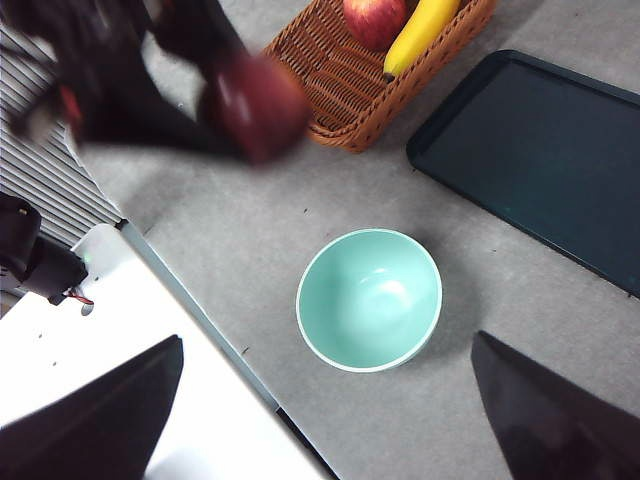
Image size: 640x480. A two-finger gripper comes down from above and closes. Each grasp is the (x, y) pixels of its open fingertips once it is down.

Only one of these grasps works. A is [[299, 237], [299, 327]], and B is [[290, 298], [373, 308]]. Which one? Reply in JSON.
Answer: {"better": "B", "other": "slips"}

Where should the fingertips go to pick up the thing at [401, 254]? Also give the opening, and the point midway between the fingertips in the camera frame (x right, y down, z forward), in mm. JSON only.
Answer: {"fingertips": [[370, 310], [439, 253]], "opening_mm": 76, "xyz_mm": [65, 37, 379]}

